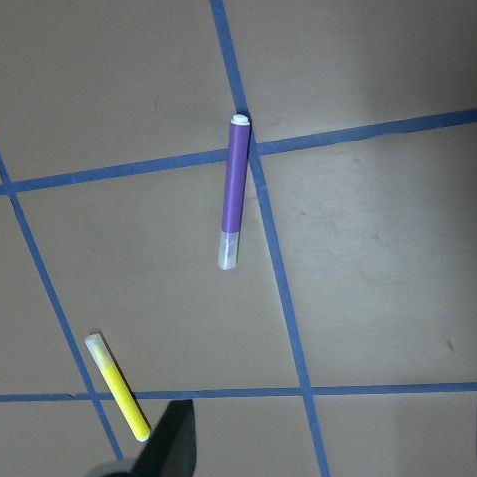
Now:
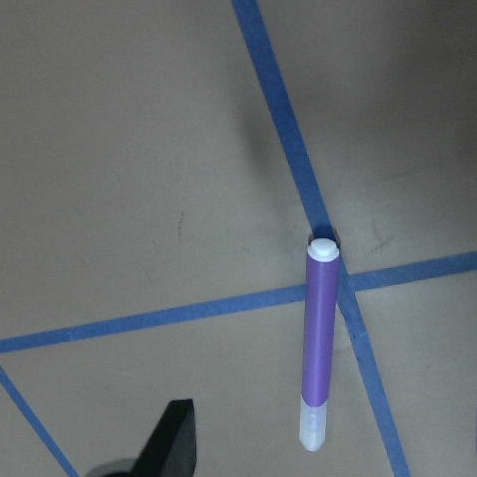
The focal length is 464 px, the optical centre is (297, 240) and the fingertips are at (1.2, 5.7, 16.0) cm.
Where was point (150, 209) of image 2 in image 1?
[139, 89]
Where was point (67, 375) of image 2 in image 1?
[66, 212]
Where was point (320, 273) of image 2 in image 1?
[235, 133]
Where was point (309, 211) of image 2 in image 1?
[235, 97]
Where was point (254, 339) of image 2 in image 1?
[194, 187]
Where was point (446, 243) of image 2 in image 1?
[314, 125]
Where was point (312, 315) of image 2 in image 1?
[230, 163]
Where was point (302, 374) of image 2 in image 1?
[222, 212]
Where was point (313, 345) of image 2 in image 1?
[229, 184]
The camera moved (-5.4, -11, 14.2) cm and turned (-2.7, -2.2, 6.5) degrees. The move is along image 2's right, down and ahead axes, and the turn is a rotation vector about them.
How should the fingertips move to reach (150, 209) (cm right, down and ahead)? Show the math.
In image 1: (139, 89)
Lens distortion: small
With the camera's turn undone = (139, 89) rotated by (2.7, 2.2, -6.5) degrees = (139, 85)
Disparity in y = 85 − 209 = -124 px
Pixels from centre = 85 − 240 = -155 px
Depth = (focal length × move down − pixels from centre × move ahead) / disparity = (464 × (-11) − (-155) × 14.2) / (-124) = (-5104 − (-2201)) / (-124) = -2903 / (-124) = 23.4 cm
Right of the camera = (x − centre x) × depth / focal length = (150 − 297) × 23.4 / 464 = -7.4 cm
Down from the camera = (y − centre y) × depth / focal length = (209 − 240) × 23.4 / 464 = -1.6 cm
Offset = (right, down, depth) − fingertips = (-7.4, -1.6, 23.4) − (1.2, 5.7, 16.0) = (-8.6, -7.3, 7.4) cm
Would the fingertips close on that exact spot? no
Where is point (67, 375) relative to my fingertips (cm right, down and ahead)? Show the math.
In image 1: (66, 212)
Lens distortion: small
With the camera's turn undone = (66, 212) rotated by (2.7, 2.2, -6.5) degrees = (84, 216)
Disparity in y = 216 − 375 = -159 px
Pixels from centre = 216 − 240 = -24 px
Depth = (focal length × move down − pixels from centre × move ahead) / disparity = (464 × (-11) − (-24) × 14.2) / (-159) = (-5104 − (-340.8)) / (-159) = -4763.2 / (-159) = 30.0 cm
Right of the camera = (x − centre x) × depth / focal length = (67 − 297) × 30.0 / 464 = -14.9 cm
Down from the camera = (y − centre y) × depth / focal length = (375 − 240) × 30.0 / 464 = 8.7 cm
Offset = (right, down, depth) − fingertips = (-14.9, 8.7, 30.0) − (1.2, 5.7, 16.0) = (-16.1, 3.0, 14.0) cm
Would the fingertips close on that exact spot? no
